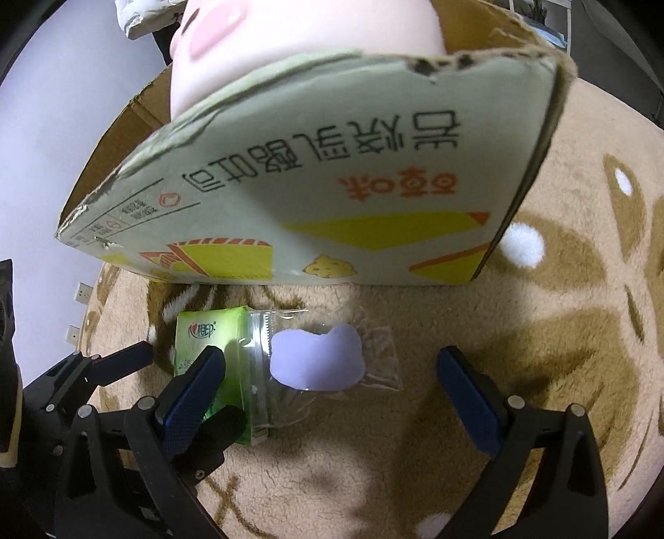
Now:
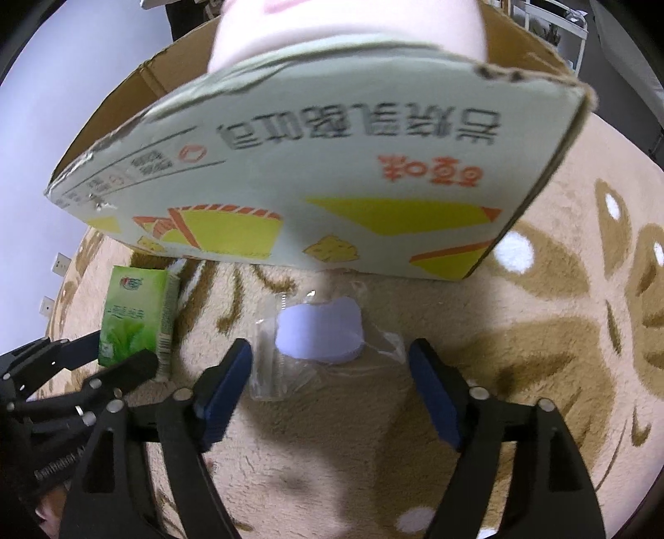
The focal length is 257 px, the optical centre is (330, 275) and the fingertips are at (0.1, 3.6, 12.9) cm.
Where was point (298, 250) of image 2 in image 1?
[297, 270]
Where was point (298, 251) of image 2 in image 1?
[298, 271]
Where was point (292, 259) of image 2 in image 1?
[296, 278]
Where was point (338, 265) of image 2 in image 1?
[340, 280]
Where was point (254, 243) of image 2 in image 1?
[254, 268]
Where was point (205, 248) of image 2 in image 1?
[212, 274]
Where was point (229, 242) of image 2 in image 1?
[232, 268]
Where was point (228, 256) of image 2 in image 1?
[235, 279]
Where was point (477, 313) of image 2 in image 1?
[488, 315]
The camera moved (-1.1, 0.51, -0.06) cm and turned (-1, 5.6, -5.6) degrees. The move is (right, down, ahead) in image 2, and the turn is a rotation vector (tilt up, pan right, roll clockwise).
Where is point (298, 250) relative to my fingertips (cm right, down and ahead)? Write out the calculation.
Match in image 1: (297, 270)
Lens distortion: small
Corrected for the turn = (297, 270) rotated by (1, -5.6, 5.6) degrees = (272, 261)
Shift in x = 272 − 298 = -26 px
Pixels from centre = 272 − 330 = -58 px
Depth = (focal length × move right − pixels from centre × move ahead) ÷ shift = (257 × (-1.1) − (-58) × (-0.06)) ÷ (-26) = (-282.7 − 3.48) ÷ (-26) = -286.18 ÷ (-26) = 11.0 cm
Right of the camera = (x − centre x) × depth ÷ focal length = (298 − 330) × 11.0 ÷ 257 = -1.4 cm
Down from the camera = (y − centre y) × depth ÷ focal length = (250 − 275) × 11.0 ÷ 257 = -1.1 cm
From the fingertips = (right, down, depth) − fingertips = (-1.4, -1.1, 11.0) − (0.1, 3.6, 12.9) = (-1.5, -4.7, -1.9) cm
If I closed now, would that point be between the fingertips? no
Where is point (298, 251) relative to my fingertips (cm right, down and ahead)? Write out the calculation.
Match in image 1: (298, 271)
Lens distortion: small
Corrected for the turn = (298, 271) rotated by (1, -5.6, 5.6) degrees = (273, 262)
Shift in x = 273 − 298 = -25 px
Pixels from centre = 273 − 330 = -57 px
Depth = (focal length × move right − pixels from centre × move ahead) ÷ shift = (257 × (-1.1) − (-57) × (-0.06)) ÷ (-25) = (-282.7 − 3.42) ÷ (-25) = -286.12 ÷ (-25) = 11.4 cm
Right of the camera = (x − centre x) × depth ÷ focal length = (298 − 330) × 11.4 ÷ 257 = -1.4 cm
Down from the camera = (y − centre y) × depth ÷ focal length = (251 − 275) × 11.4 ÷ 257 = -1.1 cm
From the fingertips = (right, down, depth) − fingertips = (-1.4, -1.1, 11.4) − (0.1, 3.6, 12.9) = (-1.5, -4.7, -1.5) cm
If I closed now, would that point be between the fingertips? no
